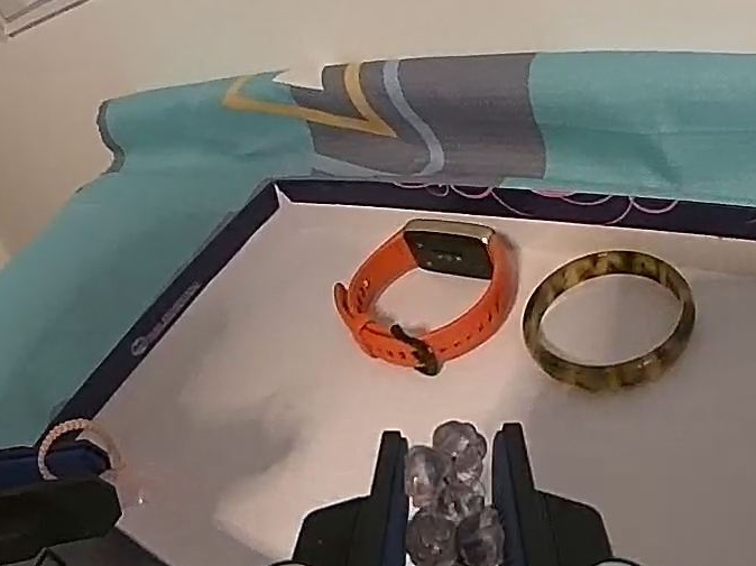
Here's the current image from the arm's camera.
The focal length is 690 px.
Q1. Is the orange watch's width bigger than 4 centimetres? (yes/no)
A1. Yes.

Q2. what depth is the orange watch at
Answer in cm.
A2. ~27.8 centimetres.

